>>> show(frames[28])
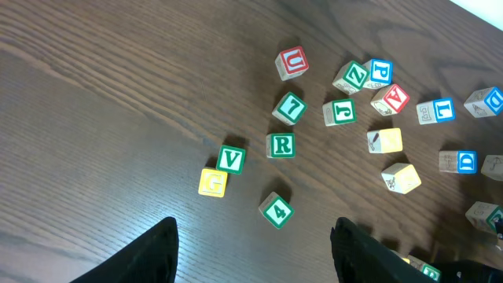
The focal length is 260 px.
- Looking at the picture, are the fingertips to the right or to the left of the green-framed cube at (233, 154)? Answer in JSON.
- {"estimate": "right"}
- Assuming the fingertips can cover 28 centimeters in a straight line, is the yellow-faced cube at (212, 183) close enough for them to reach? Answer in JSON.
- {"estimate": true}
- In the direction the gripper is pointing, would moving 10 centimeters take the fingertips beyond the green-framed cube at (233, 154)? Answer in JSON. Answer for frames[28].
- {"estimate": false}
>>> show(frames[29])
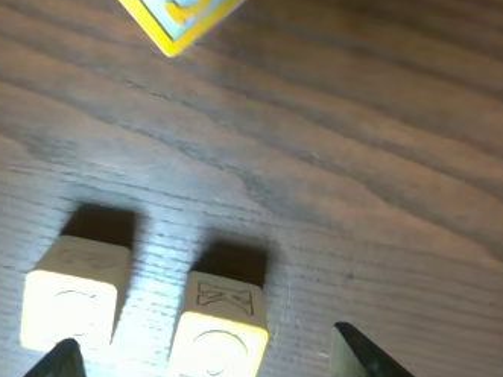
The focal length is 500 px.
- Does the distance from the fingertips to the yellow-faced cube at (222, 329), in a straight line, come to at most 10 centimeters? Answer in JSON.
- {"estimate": true}
